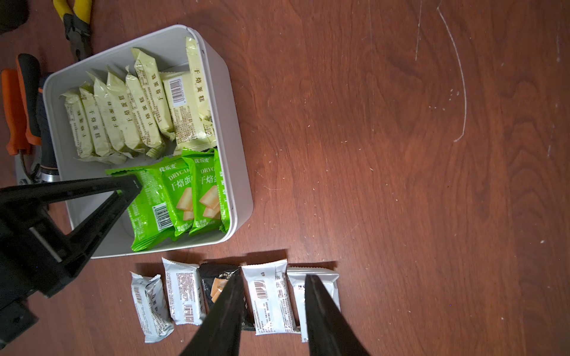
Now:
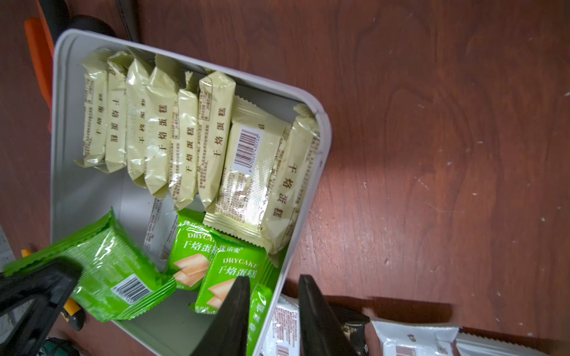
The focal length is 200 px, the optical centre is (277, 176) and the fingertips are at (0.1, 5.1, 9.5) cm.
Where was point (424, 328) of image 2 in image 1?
[269, 266]
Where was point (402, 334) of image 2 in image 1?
[258, 273]
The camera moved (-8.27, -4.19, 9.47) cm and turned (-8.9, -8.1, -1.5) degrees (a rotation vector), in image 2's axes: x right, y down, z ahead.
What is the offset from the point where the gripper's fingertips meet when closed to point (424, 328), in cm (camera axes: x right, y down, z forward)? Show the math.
Match in image 1: (269, 266)
Lens distortion: small
Without the rotation = (269, 266) rotated by (8.9, 8.1, 1.5) degrees = (295, 231)
Shift in x = 295 − 424 = -129 px
Pixels from centre = 295 − 277 = 18 px
Depth = (focal length × move right − pixels from centre × move ahead) ÷ shift = (200 × (-8.27) − 18 × 9.47) ÷ (-129) = (-1654 − 170.46) ÷ (-129) = -1824.46 ÷ (-129) = 14.1 cm
Right of the camera ≈ 10.4 cm
Down from the camera ≈ 10.1 cm
Offset = (right, down, depth) − fingertips = (10.4, 10.1, 14.1) − (0.1, 5.1, 9.5) = (10.3, 5.0, 4.6) cm
Between the fingers? no
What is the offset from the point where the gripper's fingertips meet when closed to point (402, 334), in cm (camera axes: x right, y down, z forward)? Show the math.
Match in image 1: (258, 273)
Lens distortion: small
Without the rotation = (258, 273) rotated by (8.9, 8.1, 1.5) degrees = (285, 237)
Shift in x = 285 − 402 = -117 px
Pixels from centre = 285 − 277 = 8 px
Depth = (focal length × move right − pixels from centre × move ahead) ÷ shift = (200 × (-8.27) − 8 × 9.47) ÷ (-117) = (-1654 − 75.76) ÷ (-117) = -1729.76 ÷ (-117) = 14.8 cm
Right of the camera ≈ 9.3 cm
Down from the camera ≈ 11.0 cm
Offset = (right, down, depth) − fingertips = (9.3, 11.0, 14.8) − (0.1, 5.1, 9.5) = (9.2, 5.9, 5.3) cm
Between the fingers? no
